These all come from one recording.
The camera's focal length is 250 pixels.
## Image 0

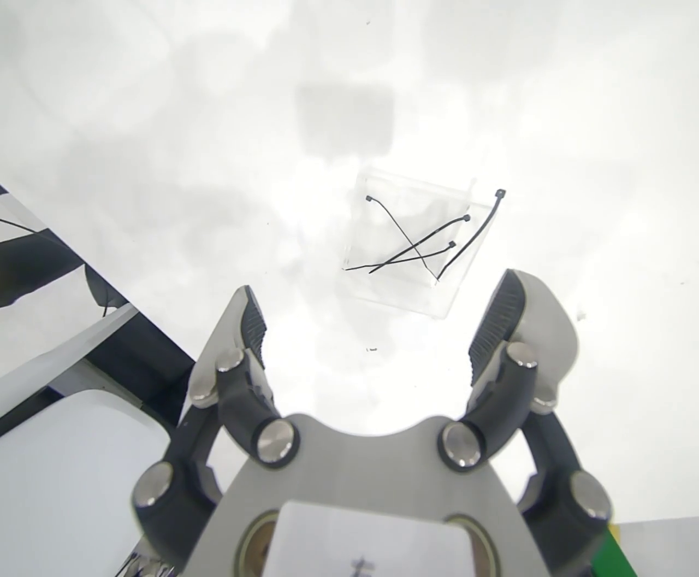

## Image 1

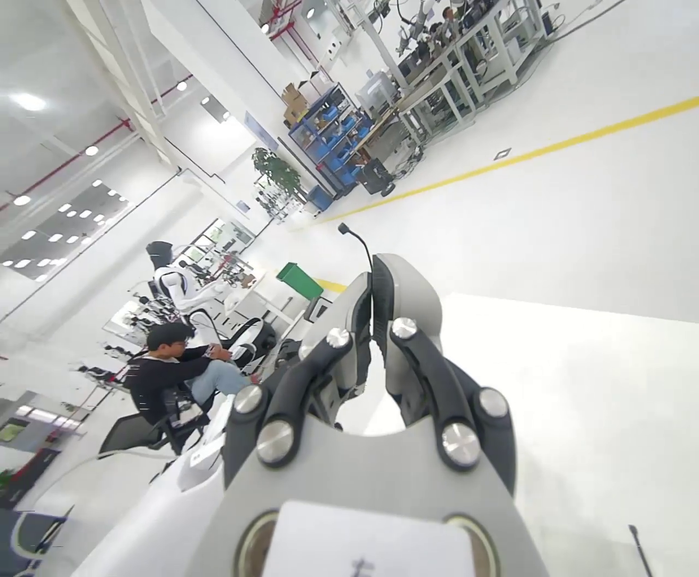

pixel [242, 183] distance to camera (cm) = 644.1
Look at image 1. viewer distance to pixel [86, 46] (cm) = 388.1
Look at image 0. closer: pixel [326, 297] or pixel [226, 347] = pixel [226, 347]
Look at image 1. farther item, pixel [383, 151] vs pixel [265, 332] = pixel [383, 151]
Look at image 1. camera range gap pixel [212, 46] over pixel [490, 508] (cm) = 418.6
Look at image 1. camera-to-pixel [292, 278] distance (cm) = 261.6
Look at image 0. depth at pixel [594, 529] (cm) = 5.2
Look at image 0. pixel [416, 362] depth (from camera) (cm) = 27.4
